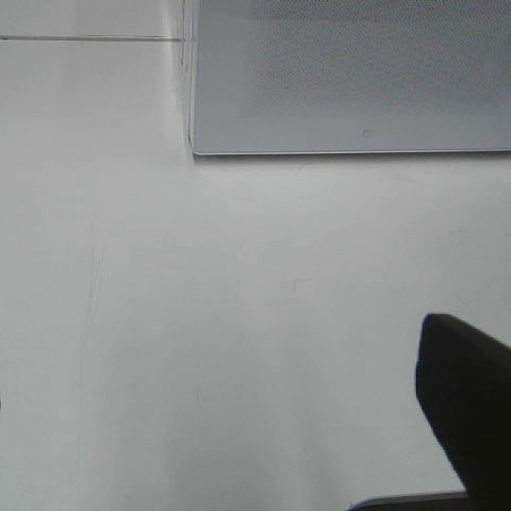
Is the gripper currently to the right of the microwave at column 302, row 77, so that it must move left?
no

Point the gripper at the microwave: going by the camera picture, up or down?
It has to go up to point at the microwave.

